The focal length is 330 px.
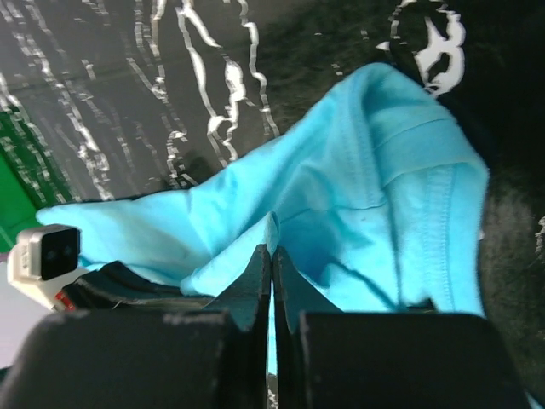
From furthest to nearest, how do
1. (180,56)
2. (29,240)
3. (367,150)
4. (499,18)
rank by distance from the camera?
(29,240) > (180,56) > (367,150) > (499,18)

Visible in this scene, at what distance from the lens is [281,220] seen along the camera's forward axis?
193mm

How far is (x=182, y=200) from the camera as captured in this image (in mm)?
255

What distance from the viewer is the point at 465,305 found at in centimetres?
16.1

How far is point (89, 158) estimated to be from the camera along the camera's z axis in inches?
13.89

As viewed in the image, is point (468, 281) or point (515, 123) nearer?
point (515, 123)

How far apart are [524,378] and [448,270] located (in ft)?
0.237

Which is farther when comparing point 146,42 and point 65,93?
point 65,93

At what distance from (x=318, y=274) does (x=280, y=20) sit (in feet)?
0.446

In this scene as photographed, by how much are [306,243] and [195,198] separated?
0.279 ft

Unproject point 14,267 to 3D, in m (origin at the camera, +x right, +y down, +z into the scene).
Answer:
(-0.214, 0.049, 0.269)

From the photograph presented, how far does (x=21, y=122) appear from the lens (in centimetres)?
42.5

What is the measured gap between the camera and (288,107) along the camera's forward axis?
0.568 ft

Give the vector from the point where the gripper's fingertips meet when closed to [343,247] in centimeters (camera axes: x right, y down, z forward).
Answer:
(3.8, 0.2, 3.1)

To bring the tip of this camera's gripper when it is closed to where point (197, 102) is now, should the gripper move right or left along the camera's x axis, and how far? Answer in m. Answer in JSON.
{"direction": "left", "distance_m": 0.048}

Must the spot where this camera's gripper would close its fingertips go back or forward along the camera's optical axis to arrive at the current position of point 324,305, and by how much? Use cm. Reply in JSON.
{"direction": "back", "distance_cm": 6.7}

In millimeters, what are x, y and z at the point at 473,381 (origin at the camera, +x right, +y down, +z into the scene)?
(18, 16, 30)

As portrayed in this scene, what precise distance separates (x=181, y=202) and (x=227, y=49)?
12.2 centimetres

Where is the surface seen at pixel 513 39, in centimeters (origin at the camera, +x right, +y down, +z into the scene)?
(7.8, -5.5, 10.8)

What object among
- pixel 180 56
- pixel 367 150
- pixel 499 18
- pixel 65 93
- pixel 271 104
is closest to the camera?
pixel 499 18

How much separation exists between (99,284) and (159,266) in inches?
3.51

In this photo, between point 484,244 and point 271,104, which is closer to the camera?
point 484,244

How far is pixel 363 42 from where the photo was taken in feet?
0.445

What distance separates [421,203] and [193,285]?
0.626 feet

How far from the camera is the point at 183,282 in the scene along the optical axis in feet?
0.935

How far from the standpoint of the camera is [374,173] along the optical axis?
0.146 meters

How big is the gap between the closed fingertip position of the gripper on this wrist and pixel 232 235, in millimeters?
89
